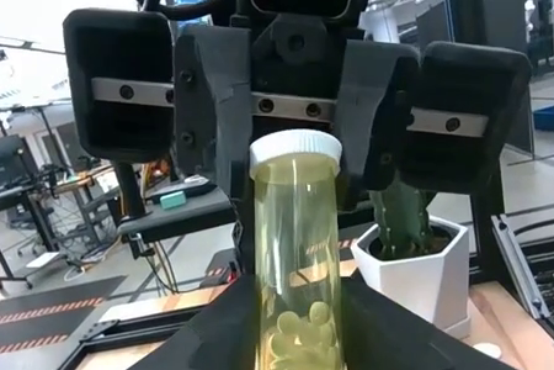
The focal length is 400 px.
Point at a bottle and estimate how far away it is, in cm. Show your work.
Pixel: (297, 263)
Edges: (257, 262), (338, 260)
Span in pixels = sqrt((338 - 257)^2 + (262 - 260)^2) = 81 px
True span ≈ 2.1 cm
Distance from the camera = focal length * true span / span in pixels = 400 * 2.1 / 81 = 10.4 cm
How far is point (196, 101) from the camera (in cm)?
15.6
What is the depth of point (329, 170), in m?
0.102
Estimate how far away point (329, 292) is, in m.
0.098
